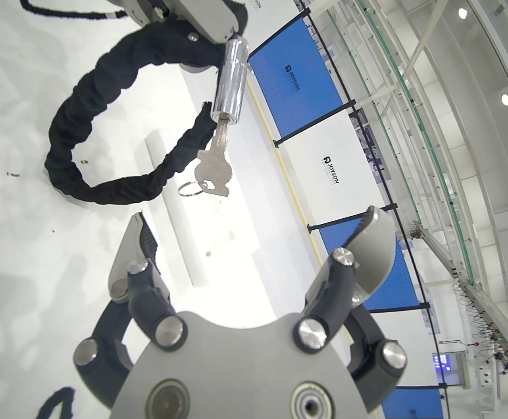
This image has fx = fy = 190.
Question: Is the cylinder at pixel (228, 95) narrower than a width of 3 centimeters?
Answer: yes

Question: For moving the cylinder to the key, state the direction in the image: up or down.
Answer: down

